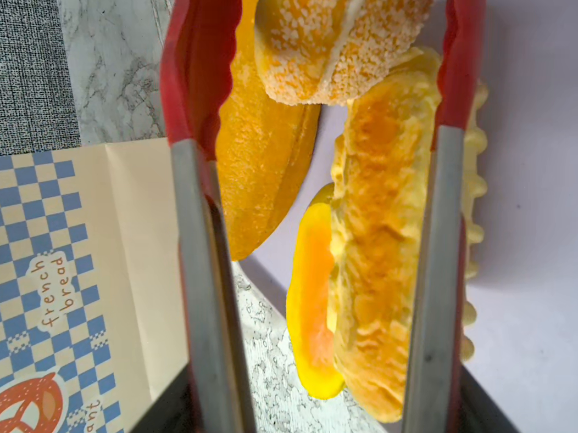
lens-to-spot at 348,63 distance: 0.124 m.
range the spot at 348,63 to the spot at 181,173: 0.072 m.
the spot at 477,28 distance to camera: 0.086 m.
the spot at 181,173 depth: 0.086 m.
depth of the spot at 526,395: 0.174 m.
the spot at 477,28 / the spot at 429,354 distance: 0.074 m.
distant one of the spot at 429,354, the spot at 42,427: The spot at 42,427.
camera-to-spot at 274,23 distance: 0.117 m.
